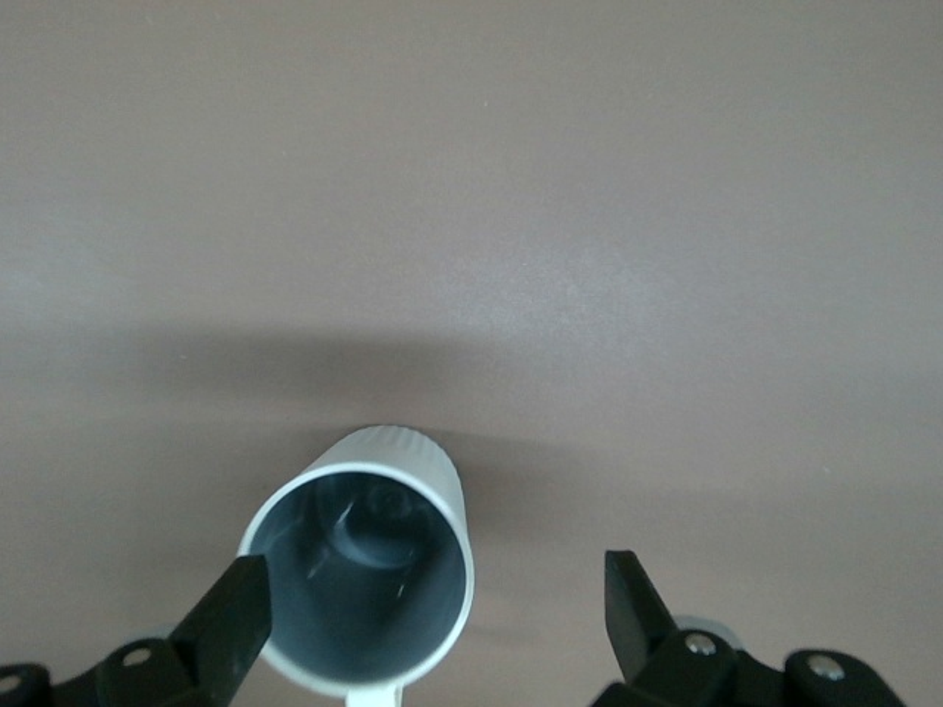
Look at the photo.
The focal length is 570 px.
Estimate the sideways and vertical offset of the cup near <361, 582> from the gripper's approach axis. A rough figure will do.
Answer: It's 4cm to the left and 5cm down in the gripper's frame.
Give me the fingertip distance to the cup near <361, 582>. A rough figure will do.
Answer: Close to 11cm.
